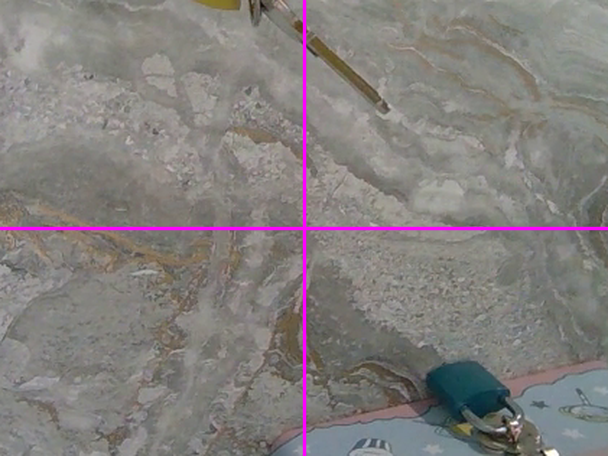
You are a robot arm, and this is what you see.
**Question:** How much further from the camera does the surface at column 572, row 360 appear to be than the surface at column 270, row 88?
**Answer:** Roughly 61 millimeters farther from the camera.

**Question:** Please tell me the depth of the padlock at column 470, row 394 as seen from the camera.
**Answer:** Depth: 229 millimeters.

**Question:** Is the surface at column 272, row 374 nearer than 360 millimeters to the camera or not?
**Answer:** yes

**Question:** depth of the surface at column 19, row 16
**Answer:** Maybe 187 millimeters.

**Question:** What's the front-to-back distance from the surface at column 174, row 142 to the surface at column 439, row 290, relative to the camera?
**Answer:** Depth difference is 42 millimeters.

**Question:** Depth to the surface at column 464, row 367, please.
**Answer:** Approximately 243 millimeters.

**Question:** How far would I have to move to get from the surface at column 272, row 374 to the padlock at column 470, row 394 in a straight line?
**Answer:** They're about 78 millimeters apart.

